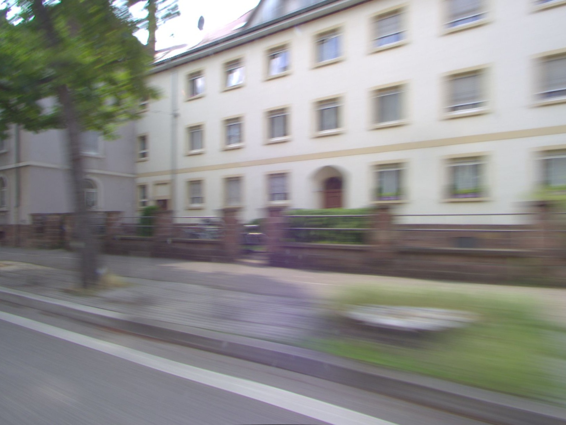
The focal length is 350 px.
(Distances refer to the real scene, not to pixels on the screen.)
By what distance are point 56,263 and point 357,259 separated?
9.31 meters

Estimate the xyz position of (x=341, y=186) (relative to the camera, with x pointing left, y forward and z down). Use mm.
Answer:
(-3087, 18594, -1346)

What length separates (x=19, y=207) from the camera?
17720 mm

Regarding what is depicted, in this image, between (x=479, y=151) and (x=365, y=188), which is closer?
(x=479, y=151)

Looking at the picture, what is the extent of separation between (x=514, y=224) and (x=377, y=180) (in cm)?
504

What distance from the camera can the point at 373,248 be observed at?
835 centimetres

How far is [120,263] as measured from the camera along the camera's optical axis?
10898mm

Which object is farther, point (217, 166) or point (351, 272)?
point (217, 166)

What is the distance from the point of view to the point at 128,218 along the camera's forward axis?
21788mm

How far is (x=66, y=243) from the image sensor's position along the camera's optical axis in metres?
15.3

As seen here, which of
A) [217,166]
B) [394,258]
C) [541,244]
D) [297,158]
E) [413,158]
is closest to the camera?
[541,244]

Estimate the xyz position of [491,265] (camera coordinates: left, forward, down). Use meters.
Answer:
(-4.24, 7.13, 1.04)

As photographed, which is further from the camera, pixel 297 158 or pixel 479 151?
pixel 297 158

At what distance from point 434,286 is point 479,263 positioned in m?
1.14

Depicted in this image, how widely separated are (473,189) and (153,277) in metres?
11.3

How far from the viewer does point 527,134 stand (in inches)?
465

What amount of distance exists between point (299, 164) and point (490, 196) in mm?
7723

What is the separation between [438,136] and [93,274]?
39.9 feet

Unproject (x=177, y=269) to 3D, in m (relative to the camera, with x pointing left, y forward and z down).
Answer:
(2.95, 9.63, 1.52)

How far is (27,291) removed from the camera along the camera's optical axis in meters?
7.03

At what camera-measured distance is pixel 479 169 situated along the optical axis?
1297cm

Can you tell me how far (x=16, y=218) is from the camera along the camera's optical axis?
58.7 feet

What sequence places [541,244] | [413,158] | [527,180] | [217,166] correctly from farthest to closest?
[217,166], [413,158], [527,180], [541,244]
